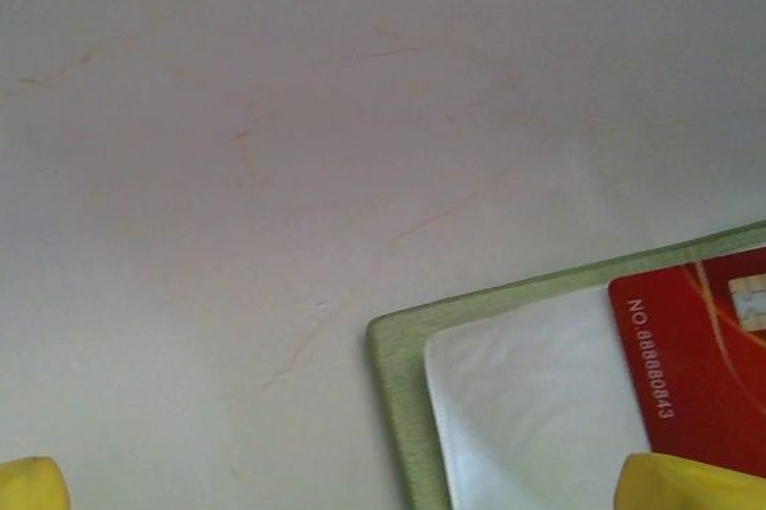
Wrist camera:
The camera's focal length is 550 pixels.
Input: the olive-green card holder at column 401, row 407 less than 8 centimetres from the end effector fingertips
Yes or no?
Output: Yes.
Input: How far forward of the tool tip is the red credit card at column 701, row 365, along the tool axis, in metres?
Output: 0.035
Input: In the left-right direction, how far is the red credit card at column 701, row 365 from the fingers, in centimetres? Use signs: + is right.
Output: 8.3
